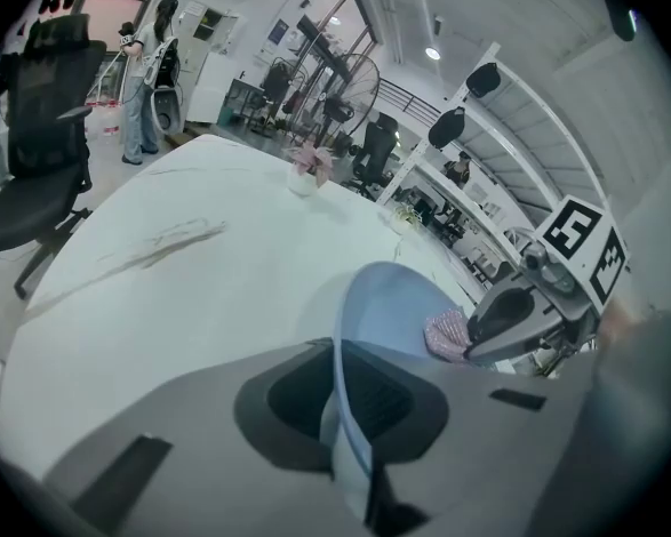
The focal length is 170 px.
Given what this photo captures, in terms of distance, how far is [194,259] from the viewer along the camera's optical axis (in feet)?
0.360

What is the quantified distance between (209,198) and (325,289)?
0.543ft

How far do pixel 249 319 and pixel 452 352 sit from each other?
19.3 cm

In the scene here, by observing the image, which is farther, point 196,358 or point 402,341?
point 402,341

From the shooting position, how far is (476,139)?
2.610ft

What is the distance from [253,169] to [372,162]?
203.4cm

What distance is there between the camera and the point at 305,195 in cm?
29.4

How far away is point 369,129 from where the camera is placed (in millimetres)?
1657

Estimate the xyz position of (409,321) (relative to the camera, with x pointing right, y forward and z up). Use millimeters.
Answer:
(89, 195, -65)

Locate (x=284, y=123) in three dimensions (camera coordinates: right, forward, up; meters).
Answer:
(-1.048, 2.756, 2.927)

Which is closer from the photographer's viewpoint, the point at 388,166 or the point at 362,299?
the point at 362,299

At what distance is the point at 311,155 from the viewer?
0.777 feet

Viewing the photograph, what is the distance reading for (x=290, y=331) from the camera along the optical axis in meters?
0.119

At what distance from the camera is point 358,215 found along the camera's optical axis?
37.0 centimetres

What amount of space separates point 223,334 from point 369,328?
0.403 ft

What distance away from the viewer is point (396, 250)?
0.343 metres

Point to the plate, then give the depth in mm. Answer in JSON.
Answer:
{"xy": [394, 313], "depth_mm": 191}

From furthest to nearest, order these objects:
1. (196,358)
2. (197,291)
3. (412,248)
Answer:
(412,248) > (197,291) > (196,358)
